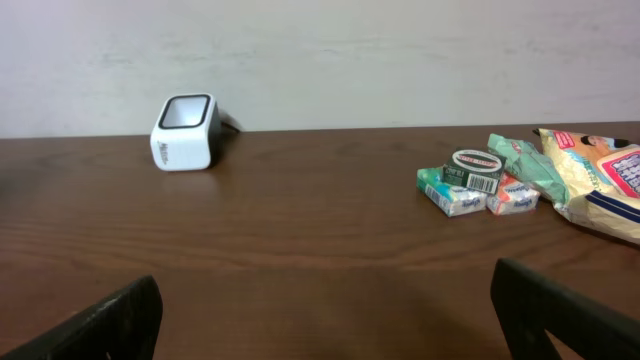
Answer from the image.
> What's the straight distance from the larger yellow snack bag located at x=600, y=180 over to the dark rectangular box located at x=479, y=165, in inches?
5.4
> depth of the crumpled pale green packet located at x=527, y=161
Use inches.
15.2
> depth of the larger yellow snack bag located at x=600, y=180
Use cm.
36.9
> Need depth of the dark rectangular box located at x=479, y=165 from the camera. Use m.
0.379
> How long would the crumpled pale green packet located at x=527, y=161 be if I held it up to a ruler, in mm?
123
